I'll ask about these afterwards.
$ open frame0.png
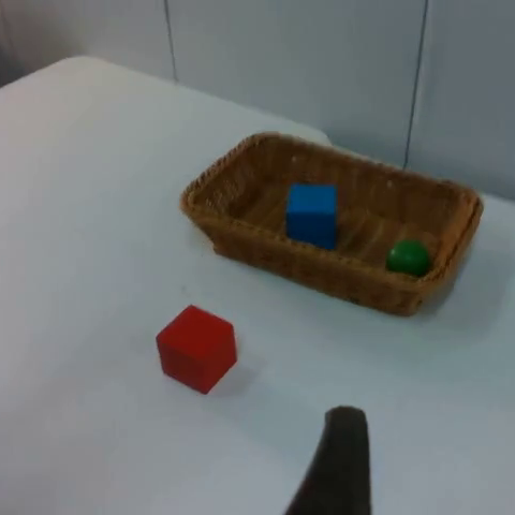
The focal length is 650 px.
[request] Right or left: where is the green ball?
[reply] right
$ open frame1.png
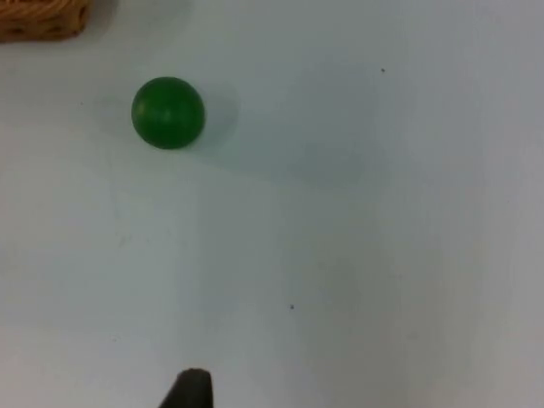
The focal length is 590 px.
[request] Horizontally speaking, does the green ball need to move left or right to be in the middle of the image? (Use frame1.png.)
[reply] right
